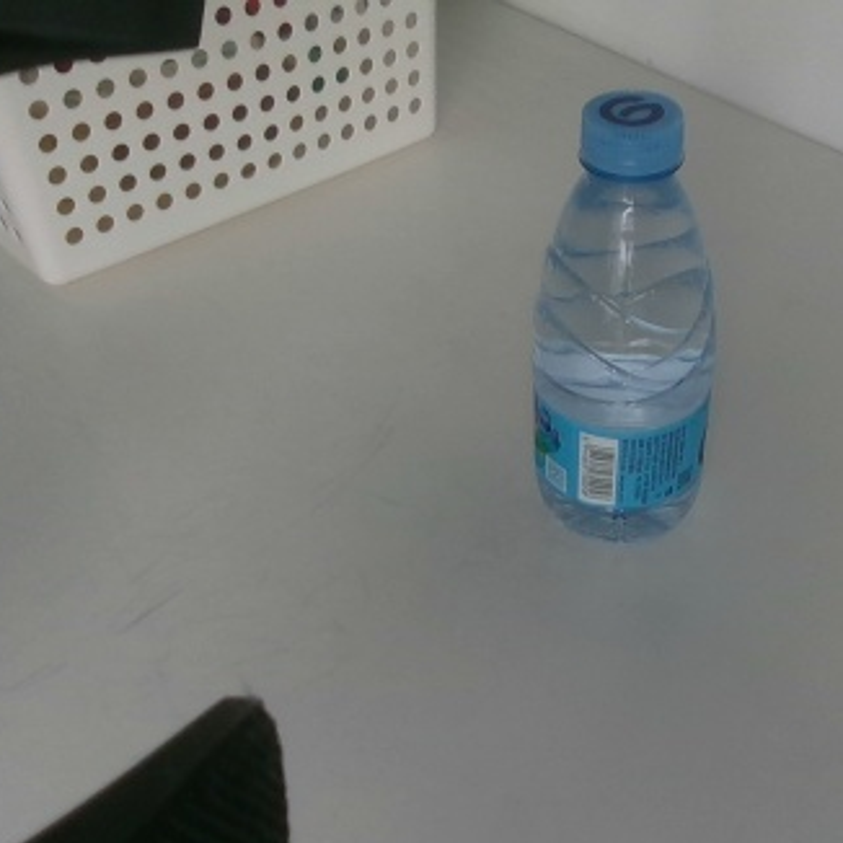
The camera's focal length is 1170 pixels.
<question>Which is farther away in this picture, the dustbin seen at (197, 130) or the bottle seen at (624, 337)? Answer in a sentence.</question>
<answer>Of the dustbin seen at (197, 130) and the bottle seen at (624, 337), the one farther from the camera is the dustbin.</answer>
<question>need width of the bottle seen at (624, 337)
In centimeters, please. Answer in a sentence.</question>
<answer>The bottle seen at (624, 337) is roughly 6.1 centimetres across.</answer>
